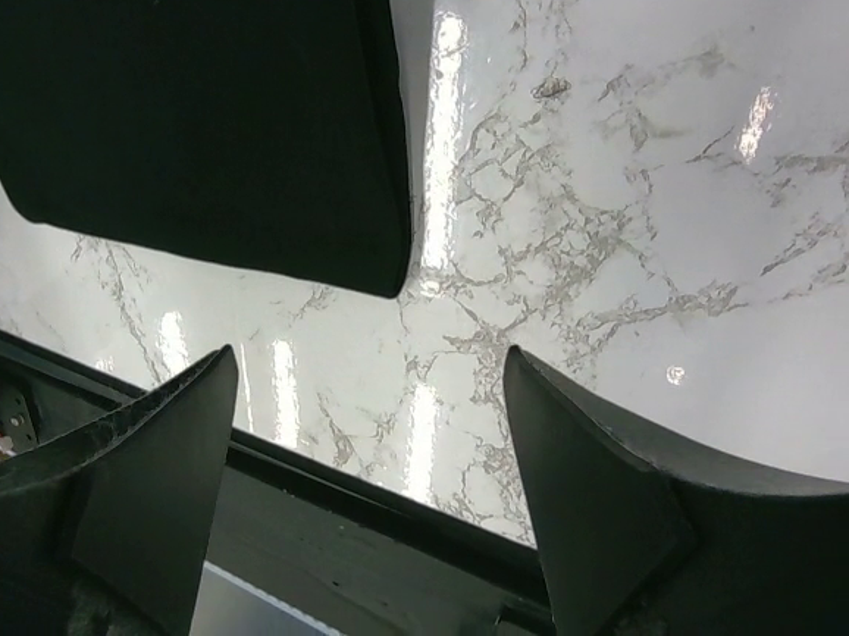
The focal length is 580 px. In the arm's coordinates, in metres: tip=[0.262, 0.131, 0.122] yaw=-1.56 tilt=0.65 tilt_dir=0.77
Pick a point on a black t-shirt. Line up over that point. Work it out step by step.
Black t-shirt: at (190, 94)
Spot straight below the gripper: (495, 238)
Gap right in the image ≈ -0.148 m
Gap up in the image ≈ 0.054 m
Image right, in the arm's axes = (cos(yaw), sin(yaw)) = (cos(-1.56), sin(-1.56)) = (0.011, -1.000)
Image up, in the arm's axes = (-sin(yaw), cos(yaw)) = (1.000, 0.011)
Move = gap right × image right + gap up × image up = -0.148 × (0.011, -1.000) + 0.054 × (1.000, 0.011) = (0.052, 0.149) m
New position = tip + move = (0.262, 0.131) + (0.052, 0.149) = (0.314, 0.280) m
Length of the move = √(0.052² + 0.149²) = 0.158 m
Already lined up (within 0.02 m)? 0.158 ≥ 0.02, so no
